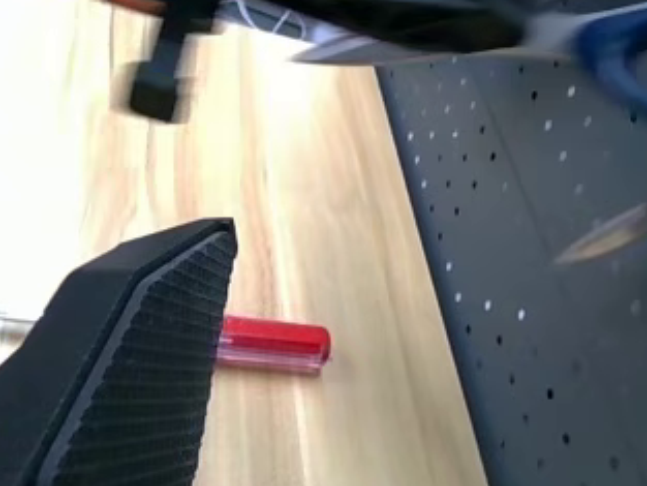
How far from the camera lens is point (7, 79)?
1.648 ft

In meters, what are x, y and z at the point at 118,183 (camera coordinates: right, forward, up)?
(-0.114, 0.477, 0.035)

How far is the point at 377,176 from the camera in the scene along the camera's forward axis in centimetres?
56.1

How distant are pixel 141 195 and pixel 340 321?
0.436 feet

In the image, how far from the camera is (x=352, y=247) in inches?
19.91

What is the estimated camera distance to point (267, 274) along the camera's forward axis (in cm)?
46.9

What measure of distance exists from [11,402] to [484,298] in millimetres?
410

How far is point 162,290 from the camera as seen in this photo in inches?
3.23

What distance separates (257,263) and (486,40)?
0.282 m

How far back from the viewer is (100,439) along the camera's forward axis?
2.71 inches

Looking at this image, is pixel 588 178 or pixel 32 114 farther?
pixel 32 114

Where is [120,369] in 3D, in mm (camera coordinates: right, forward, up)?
(-17, 72, -10)

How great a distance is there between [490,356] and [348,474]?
0.339 feet

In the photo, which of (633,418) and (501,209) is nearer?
(633,418)

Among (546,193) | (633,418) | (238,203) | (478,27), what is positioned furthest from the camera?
(238,203)

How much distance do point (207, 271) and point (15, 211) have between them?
1.217 ft

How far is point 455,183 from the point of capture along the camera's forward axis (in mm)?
513

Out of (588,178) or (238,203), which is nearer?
(588,178)

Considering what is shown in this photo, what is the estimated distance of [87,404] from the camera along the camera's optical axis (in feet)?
0.220

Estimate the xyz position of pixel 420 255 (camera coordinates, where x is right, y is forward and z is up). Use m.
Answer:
(0.063, 0.523, -0.008)

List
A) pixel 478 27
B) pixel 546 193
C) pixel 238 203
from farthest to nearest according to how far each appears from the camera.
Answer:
pixel 238 203 > pixel 546 193 > pixel 478 27

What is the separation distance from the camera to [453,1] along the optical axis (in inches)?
7.91

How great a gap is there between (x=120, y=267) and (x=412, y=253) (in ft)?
1.462
